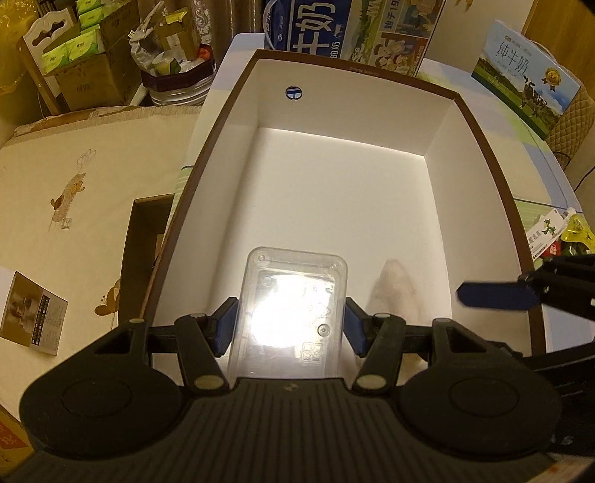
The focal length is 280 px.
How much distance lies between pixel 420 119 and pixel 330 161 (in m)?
0.127

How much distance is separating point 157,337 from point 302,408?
6.2cm

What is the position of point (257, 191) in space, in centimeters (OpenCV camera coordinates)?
(-3.5, -4.7, 29.1)

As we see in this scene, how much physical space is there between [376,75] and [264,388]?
30.5 centimetres

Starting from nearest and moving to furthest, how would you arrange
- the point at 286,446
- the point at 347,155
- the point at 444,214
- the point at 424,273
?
the point at 286,446, the point at 424,273, the point at 444,214, the point at 347,155

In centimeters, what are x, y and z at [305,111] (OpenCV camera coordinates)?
(1.7, -15.0, 31.2)

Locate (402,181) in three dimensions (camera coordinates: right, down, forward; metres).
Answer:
(0.137, -0.065, 0.315)

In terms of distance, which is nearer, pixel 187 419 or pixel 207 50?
pixel 187 419

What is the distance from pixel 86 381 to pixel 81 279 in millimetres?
602

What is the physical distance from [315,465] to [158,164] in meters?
0.745

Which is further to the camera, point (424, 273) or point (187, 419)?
point (424, 273)

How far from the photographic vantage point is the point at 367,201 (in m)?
0.296

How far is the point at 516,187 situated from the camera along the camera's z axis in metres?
0.344

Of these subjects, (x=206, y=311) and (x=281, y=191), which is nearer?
(x=206, y=311)

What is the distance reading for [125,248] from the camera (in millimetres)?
398

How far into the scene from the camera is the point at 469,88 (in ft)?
1.622

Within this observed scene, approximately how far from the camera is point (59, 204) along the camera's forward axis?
0.573 m

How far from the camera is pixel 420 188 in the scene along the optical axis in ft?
1.025

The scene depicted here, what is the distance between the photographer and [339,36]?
0.314 metres

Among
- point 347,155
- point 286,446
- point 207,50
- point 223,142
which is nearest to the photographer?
point 286,446

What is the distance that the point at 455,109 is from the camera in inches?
10.01

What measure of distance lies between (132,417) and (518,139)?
68.6cm

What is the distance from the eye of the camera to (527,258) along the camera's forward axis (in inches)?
5.77
